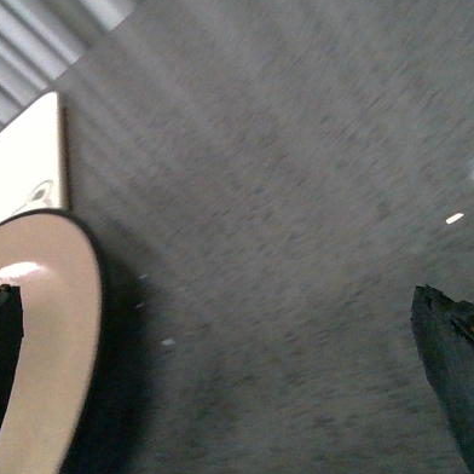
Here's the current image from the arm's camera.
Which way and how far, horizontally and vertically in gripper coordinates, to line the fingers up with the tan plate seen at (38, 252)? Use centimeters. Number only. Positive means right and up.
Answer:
(-8.2, -10.0)
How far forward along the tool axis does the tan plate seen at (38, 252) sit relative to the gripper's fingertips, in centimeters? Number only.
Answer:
14.7
